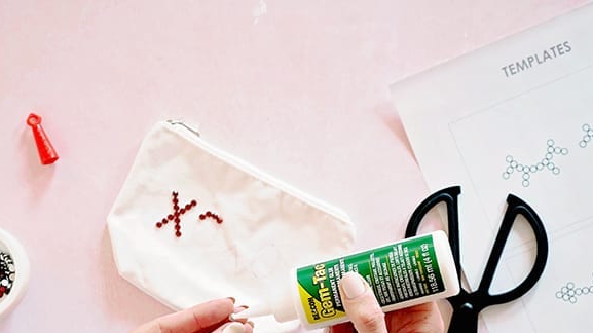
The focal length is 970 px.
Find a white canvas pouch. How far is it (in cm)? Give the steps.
Position in the image: (217, 226)
Edges: (116, 197), (346, 253)
Size in the image = √((346 - 116)² + (253 - 197)²) = 237 px
Physical size ≈ 17.6 cm
Depth = focal length · physical size / size in the image = 970 · 17.6 / 237 = 72.0 cm
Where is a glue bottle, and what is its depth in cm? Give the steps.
Position in the image: (378, 270)
Edges: (234, 316), (452, 260)
Size in the image = √((452 - 234)² + (316 - 260)²) = 225 px
Physical size ≈ 13.4 cm
Depth = focal length · physical size / size in the image = 970 · 13.4 / 225 = 57.8 cm
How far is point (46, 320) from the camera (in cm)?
73.7
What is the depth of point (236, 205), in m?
0.722
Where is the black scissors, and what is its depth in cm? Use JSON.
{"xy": [481, 294], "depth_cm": 70.3}
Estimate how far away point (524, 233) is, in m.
0.716
